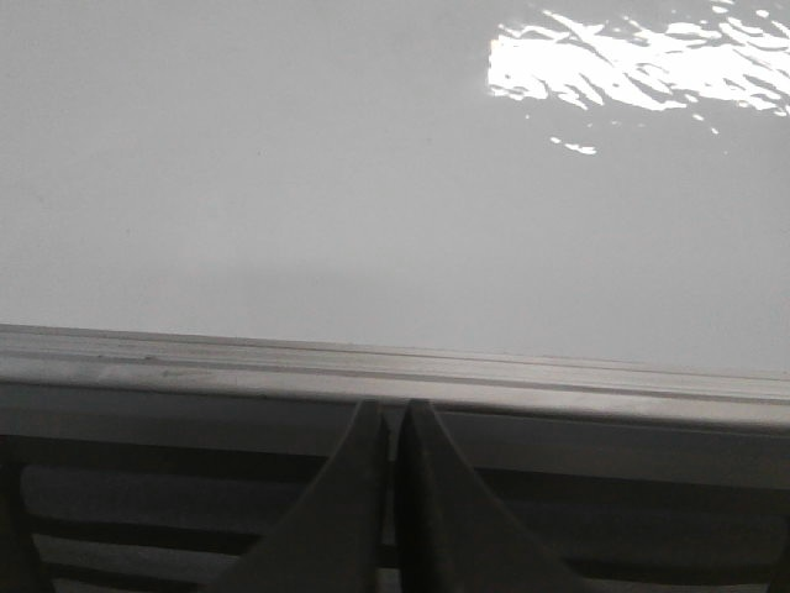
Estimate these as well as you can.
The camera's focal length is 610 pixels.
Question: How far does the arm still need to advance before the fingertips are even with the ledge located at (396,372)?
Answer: 4 inches

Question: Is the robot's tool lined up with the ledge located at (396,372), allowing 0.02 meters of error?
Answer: no

